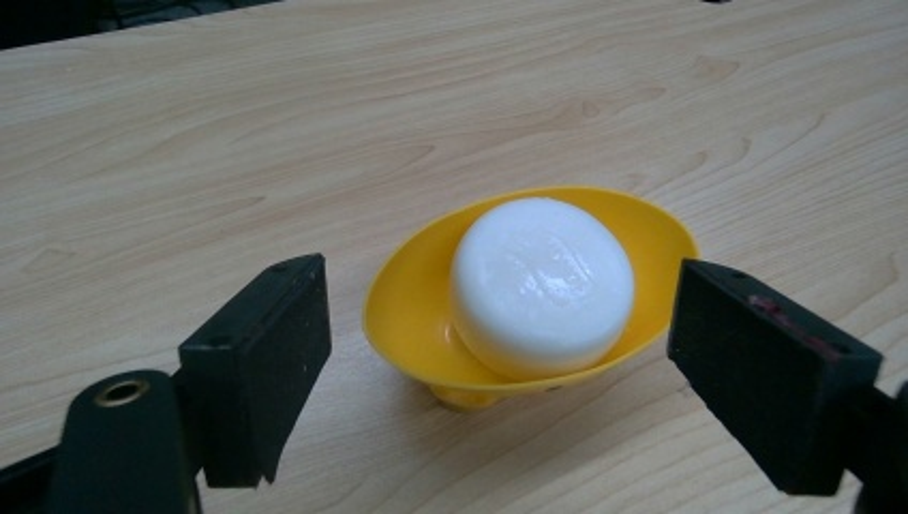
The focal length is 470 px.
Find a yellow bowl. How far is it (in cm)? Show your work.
Position in the image: (407, 326)
Endpoints: (367, 334), (694, 247)
Size in pixels = sqrt((694 - 367)^2 + (334 - 247)^2) = 338 px
Actual size: about 12.6 cm
Depth = focal length * actual size / size in pixels = 470 * 12.6 / 338 = 17.5 cm
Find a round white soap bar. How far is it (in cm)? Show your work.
Position in the image: (540, 270)
Endpoints: (452, 288), (632, 288)
Size in pixels = 632 - 452 = 180 px
Actual size: about 6.2 cm
Depth = focal length * actual size / size in pixels = 470 * 6.2 / 180 = 16.2 cm
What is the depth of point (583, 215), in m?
0.174
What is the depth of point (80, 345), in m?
0.201
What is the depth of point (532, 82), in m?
0.306
